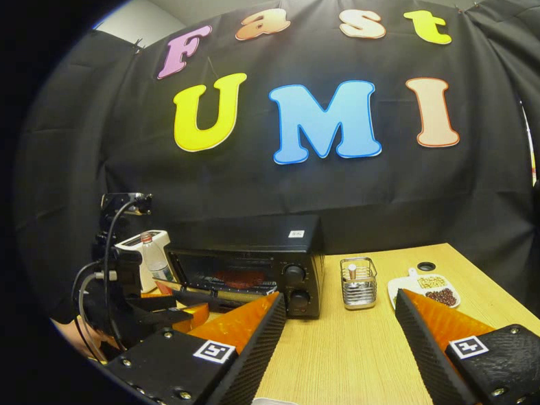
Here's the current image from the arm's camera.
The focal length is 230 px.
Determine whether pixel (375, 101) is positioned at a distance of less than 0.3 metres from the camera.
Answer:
no
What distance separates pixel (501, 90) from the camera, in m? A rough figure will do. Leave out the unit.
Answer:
0.38
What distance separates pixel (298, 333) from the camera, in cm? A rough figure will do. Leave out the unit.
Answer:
36
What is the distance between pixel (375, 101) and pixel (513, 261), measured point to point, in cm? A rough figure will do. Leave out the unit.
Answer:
89
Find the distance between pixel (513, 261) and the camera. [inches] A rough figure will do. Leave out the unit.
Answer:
16
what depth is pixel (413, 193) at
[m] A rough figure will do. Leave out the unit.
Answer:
0.60
